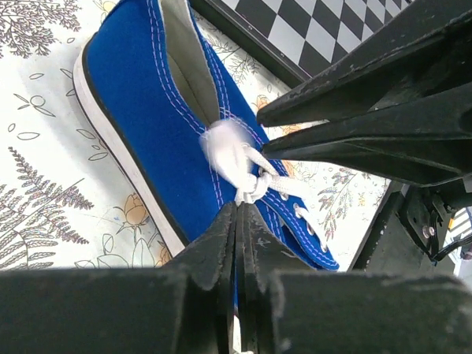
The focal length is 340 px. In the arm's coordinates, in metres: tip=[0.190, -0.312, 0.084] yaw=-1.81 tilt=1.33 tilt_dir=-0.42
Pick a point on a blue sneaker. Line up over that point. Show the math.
Blue sneaker: at (161, 99)
Where the gripper would land: (170, 237)
Gap right in the image ~ -0.036 m
Gap up in the image ~ 0.054 m
Image right, in the arm's axes = (cos(yaw), sin(yaw)) = (cos(-1.81), sin(-1.81)) = (-0.237, -0.972)
Image up, in the arm's axes = (-sin(yaw), cos(yaw)) = (0.972, -0.237)
Move = gap right * image right + gap up * image up = -0.036 * (-0.237, -0.972) + 0.054 * (0.972, -0.237) = (0.061, 0.022) m
Target = tip + move = (0.190, -0.312) + (0.061, 0.022) = (0.251, -0.290) m
Length of the move = sqrt(0.061**2 + 0.022**2) = 0.065 m
Lined up before moving (within 0.02 m)? 0.065 >= 0.02, so no
